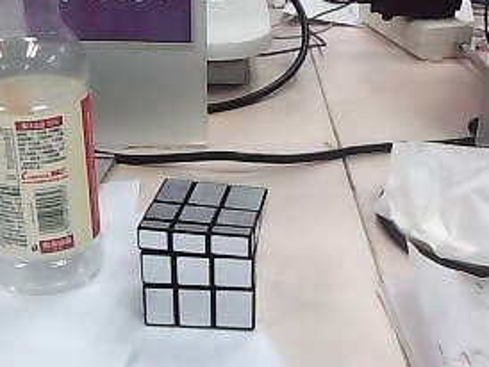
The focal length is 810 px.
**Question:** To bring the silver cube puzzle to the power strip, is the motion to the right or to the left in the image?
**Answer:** Right.

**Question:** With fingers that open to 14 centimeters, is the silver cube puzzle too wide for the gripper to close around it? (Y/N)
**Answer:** N.

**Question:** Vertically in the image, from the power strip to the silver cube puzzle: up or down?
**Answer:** Down.

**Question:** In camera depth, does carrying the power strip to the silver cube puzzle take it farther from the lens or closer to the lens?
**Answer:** Closer.

